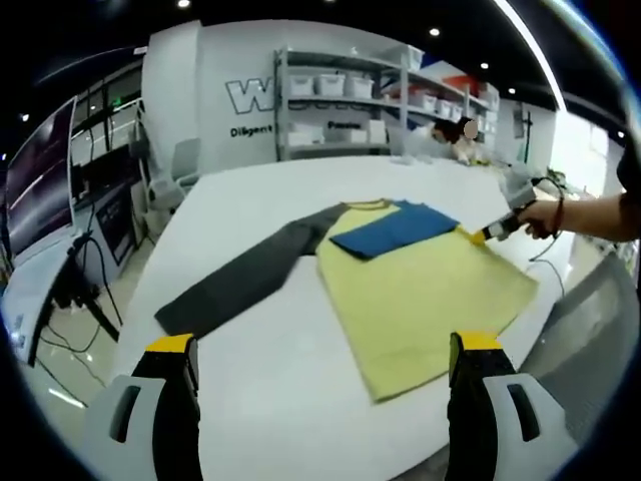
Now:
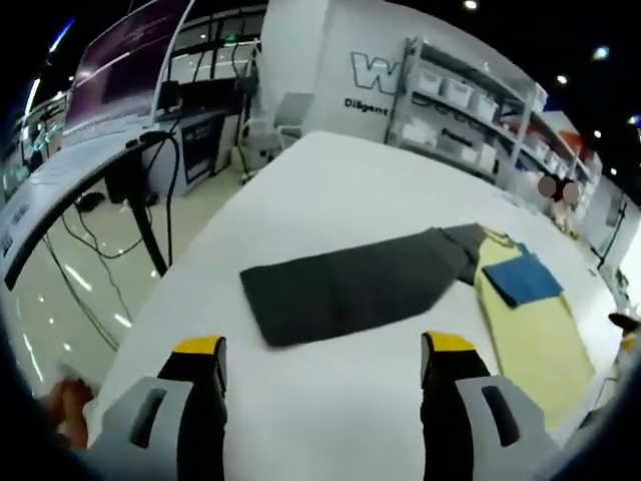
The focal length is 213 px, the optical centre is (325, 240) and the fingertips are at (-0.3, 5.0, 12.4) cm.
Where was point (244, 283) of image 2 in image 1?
[159, 320]
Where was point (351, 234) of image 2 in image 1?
[231, 253]
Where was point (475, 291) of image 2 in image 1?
[316, 259]
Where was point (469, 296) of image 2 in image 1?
[312, 265]
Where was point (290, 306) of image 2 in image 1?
[190, 319]
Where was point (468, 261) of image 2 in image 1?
[312, 236]
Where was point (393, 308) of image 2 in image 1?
[254, 295]
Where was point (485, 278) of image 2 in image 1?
[332, 245]
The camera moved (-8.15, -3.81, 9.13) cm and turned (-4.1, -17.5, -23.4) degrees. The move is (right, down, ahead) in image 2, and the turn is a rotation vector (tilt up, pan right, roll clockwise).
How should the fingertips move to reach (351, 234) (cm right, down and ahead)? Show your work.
Same point in image 1: (231, 253)
Lens distortion: too large to triangulate
Depth ≈ 28.4 cm
Right of the camera = (x − centre x) × depth ÷ focal length = (351 − 325) × 28.4 ÷ 213 = 3.5 cm
Down from the camera = (y − centre y) × depth ÷ focal length = (234 − 240) × 28.4 ÷ 213 = -0.8 cm
From the fingertips = (right, down, depth) − fingertips = (3.5, -0.8, 28.4) − (-0.3, 5.0, 12.4) = (3.8, -5.8, 16.0) cm
Would the fingertips close on that exact spot? no
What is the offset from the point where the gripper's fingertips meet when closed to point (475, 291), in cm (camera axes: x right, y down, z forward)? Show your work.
Same point in image 1: (316, 259)
Lens distortion: too large to triangulate
Depth ≈ 22.8 cm
Right of the camera ≈ 20.1 cm
Down from the camera ≈ 6.8 cm
From the fingertips = (right, down, depth) − fingertips = (20.1, 6.8, 22.8) − (-0.3, 5.0, 12.4) = (20.4, 1.8, 10.4) cm
Would the fingertips close on that exact spot? no
